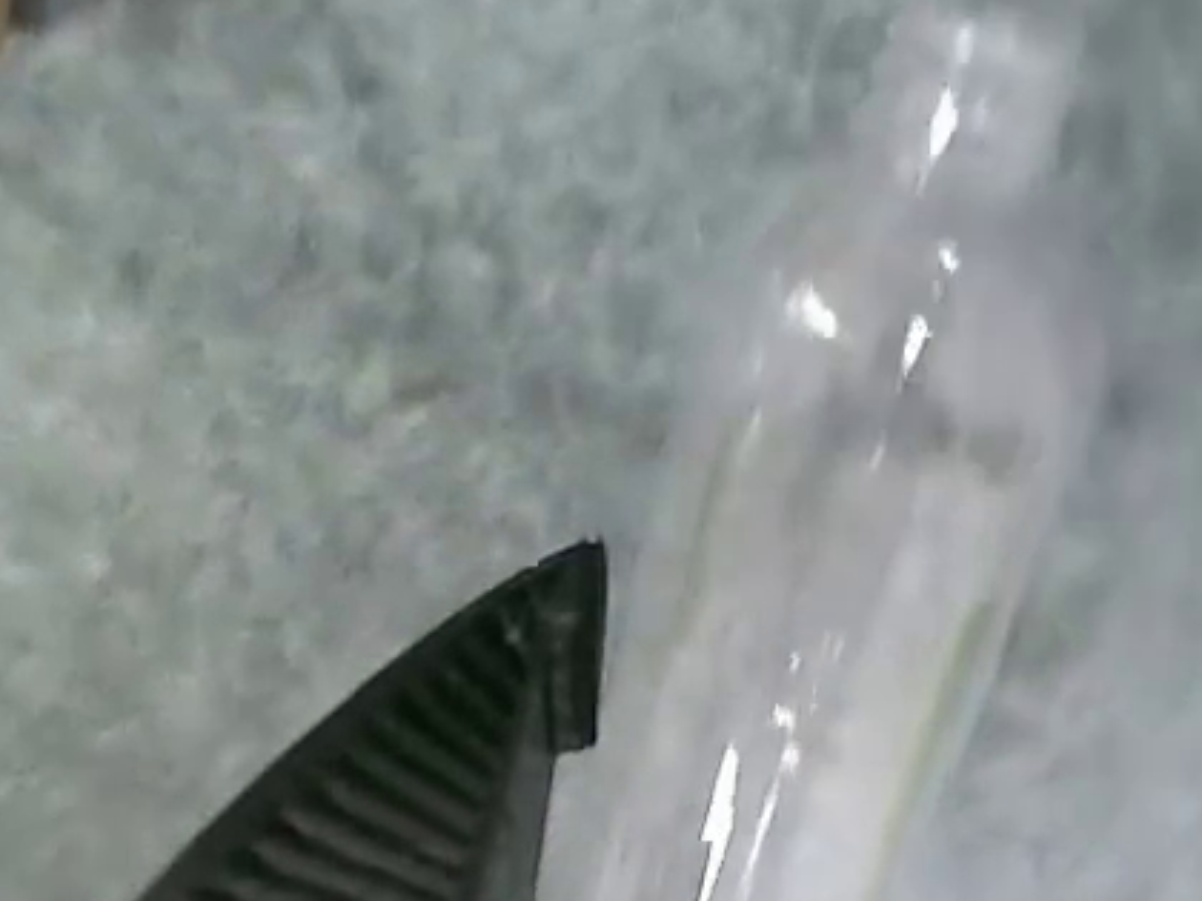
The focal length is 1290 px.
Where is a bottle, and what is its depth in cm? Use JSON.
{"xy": [877, 441], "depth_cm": 16.3}
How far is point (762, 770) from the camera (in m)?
0.19
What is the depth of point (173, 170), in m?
0.15
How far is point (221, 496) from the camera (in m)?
0.17
